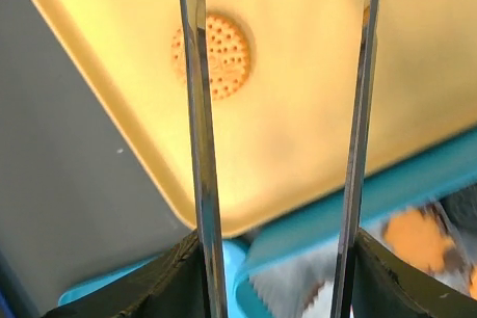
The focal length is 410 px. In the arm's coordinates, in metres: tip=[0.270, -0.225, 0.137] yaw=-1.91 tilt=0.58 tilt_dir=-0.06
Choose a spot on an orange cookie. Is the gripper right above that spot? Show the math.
Orange cookie: pixel (213, 54)
Spot straight below the gripper: (313, 160)
Error right in the picture: about -0.058 m
Error up in the picture: about 0.064 m
Picture right, in the arm's axes = (cos(yaw), sin(yaw)) = (cos(-1.91), sin(-1.91)) = (-0.333, -0.943)
Picture up, in the arm's axes = (-sin(yaw), cos(yaw)) = (0.943, -0.333)
Move = error right * picture right + error up * picture up = -0.058 * (-0.333, -0.943) + 0.064 * (0.943, -0.333) = (0.080, 0.033) m
Target = tip + move = (0.270, -0.225) + (0.080, 0.033) = (0.350, -0.192) m
Length of the move = sqrt(0.080^2 + 0.033^2) = 0.087 m
Lined up (within 0.02 m)? 0.087 >= 0.02, so no
